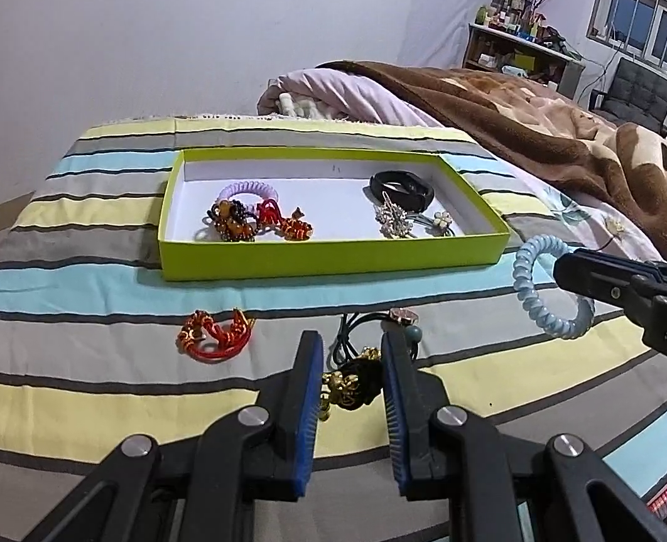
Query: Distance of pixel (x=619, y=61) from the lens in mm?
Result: 1679 mm
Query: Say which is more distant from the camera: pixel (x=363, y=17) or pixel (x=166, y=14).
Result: pixel (x=363, y=17)
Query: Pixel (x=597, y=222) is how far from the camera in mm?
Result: 498 mm
